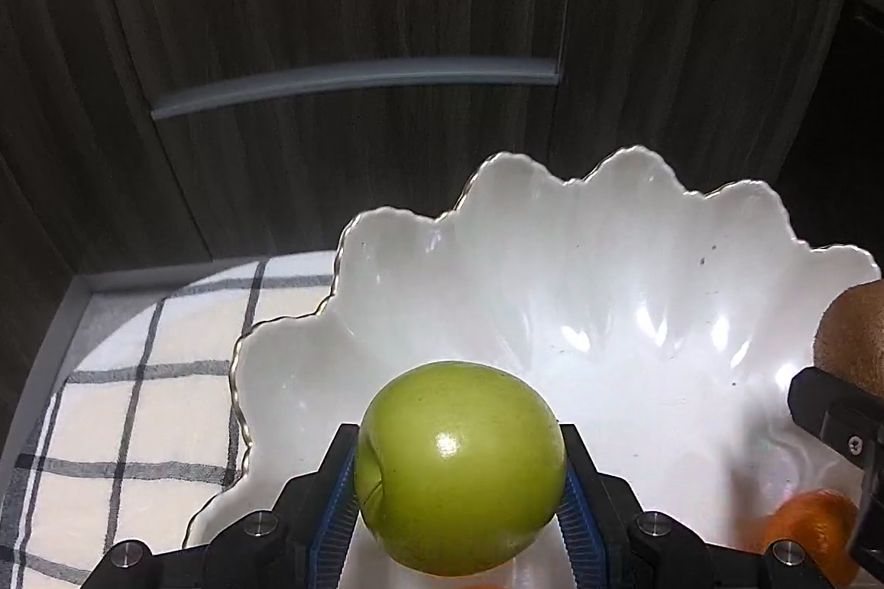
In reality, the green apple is 4.2 centimeters wide.
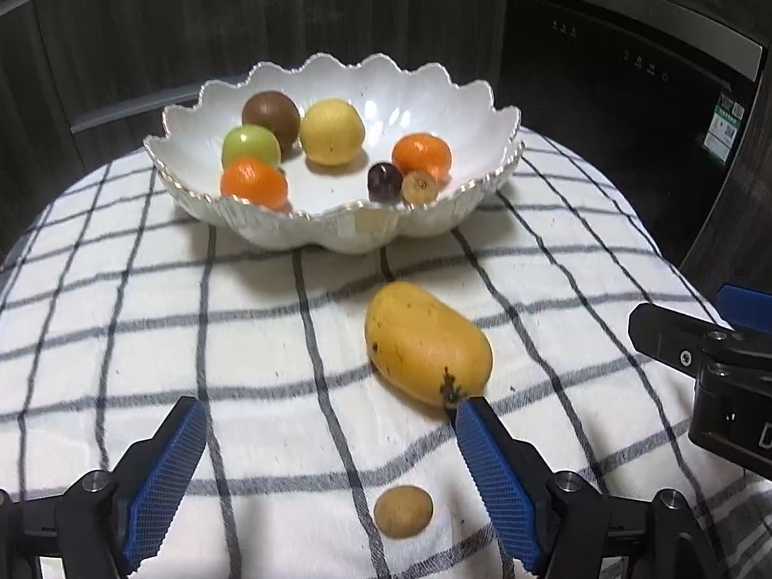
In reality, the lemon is 5.2 centimeters wide.
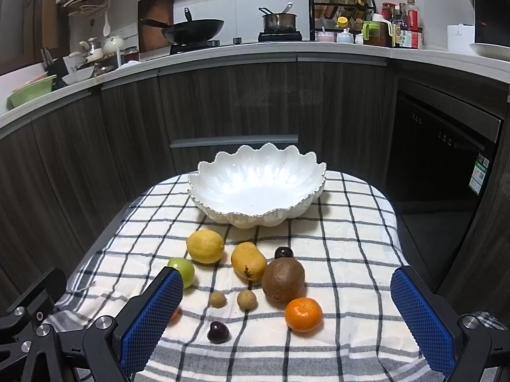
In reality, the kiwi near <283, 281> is 5.6 centimeters wide.
